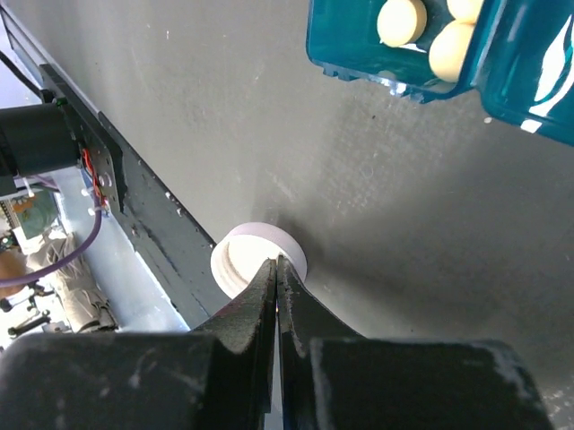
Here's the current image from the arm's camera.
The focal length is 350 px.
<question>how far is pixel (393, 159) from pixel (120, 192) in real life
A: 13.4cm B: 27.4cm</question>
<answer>B</answer>
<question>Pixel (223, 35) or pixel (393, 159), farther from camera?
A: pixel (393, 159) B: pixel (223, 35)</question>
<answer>B</answer>
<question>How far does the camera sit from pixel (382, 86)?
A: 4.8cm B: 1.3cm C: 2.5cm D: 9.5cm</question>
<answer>D</answer>
